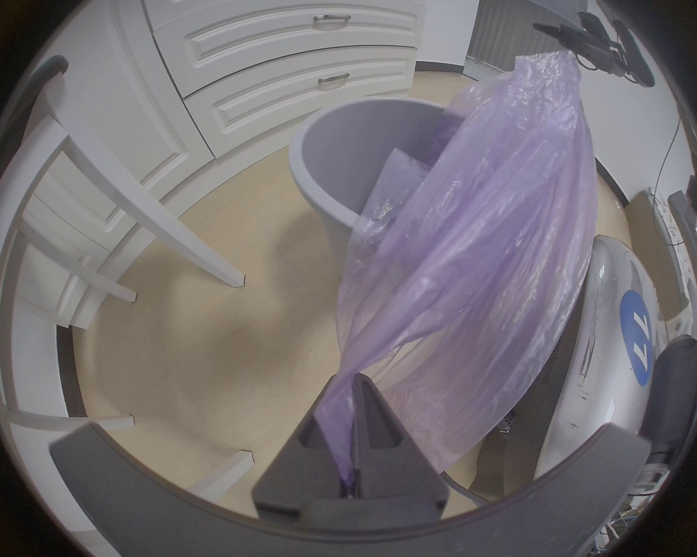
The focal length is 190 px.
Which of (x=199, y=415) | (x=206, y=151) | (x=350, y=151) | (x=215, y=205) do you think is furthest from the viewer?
(x=215, y=205)

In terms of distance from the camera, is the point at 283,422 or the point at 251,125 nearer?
the point at 283,422

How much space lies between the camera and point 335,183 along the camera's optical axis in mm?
213

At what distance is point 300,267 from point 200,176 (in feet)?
1.317

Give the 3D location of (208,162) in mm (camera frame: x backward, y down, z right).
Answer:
(-372, -305, -366)

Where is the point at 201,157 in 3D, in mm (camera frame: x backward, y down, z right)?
(-346, -309, -371)

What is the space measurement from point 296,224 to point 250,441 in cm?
43.5

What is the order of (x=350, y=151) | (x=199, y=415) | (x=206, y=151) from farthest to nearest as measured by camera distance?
1. (x=206, y=151)
2. (x=199, y=415)
3. (x=350, y=151)

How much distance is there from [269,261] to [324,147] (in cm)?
25.6

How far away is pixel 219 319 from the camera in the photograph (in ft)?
1.042

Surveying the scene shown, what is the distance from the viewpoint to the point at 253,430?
0.248m

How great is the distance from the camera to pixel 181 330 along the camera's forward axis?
308mm

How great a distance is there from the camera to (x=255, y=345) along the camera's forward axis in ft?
0.991

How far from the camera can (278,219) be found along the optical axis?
15.63 inches

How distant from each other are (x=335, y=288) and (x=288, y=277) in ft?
0.299

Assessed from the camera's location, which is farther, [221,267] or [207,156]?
[207,156]

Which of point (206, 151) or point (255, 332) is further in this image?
point (206, 151)

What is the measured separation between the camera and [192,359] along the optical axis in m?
0.288

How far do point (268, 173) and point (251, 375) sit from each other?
49.8 centimetres

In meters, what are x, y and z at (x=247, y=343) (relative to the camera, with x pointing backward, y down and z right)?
(-0.303, 0.115, -0.182)

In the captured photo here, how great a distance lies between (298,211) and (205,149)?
30.5 cm

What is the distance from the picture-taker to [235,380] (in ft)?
0.917

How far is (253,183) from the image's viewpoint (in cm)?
44.7
